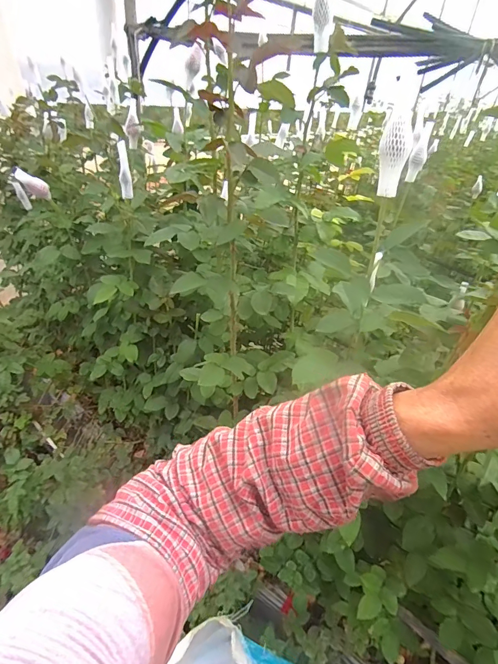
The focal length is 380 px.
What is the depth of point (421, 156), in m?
0.672
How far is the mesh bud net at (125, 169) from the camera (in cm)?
65.9
